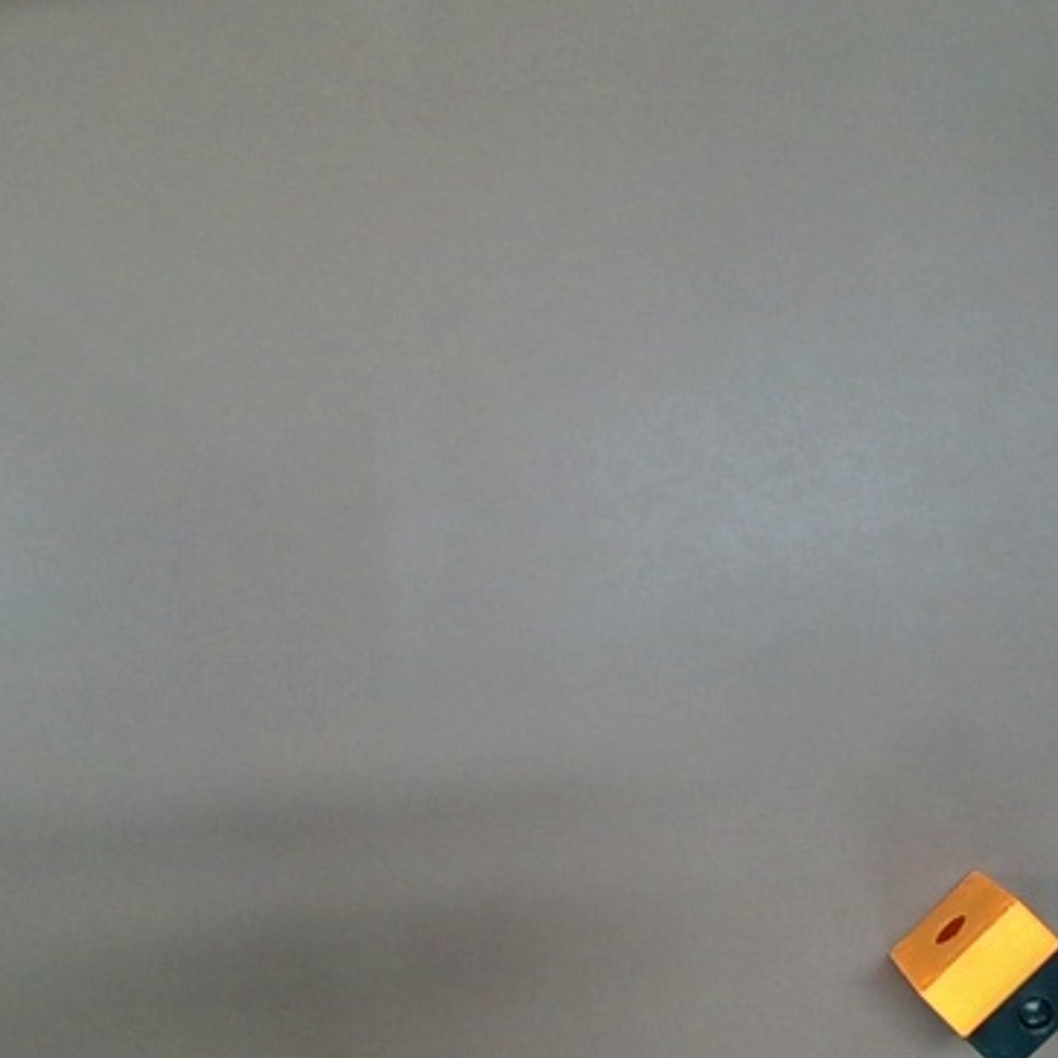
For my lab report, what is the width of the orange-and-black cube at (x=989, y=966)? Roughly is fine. 9 cm.
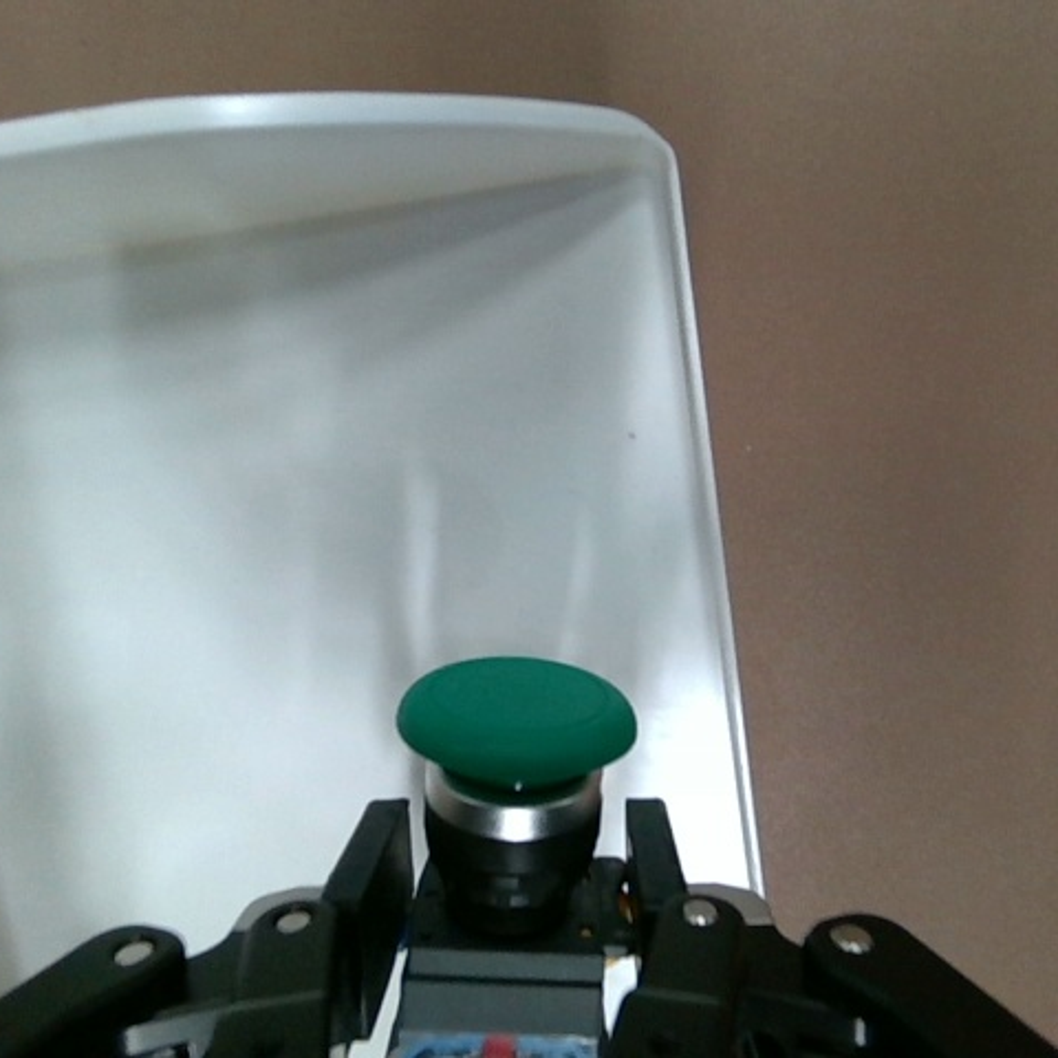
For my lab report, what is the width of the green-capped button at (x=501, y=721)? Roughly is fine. 4 cm.
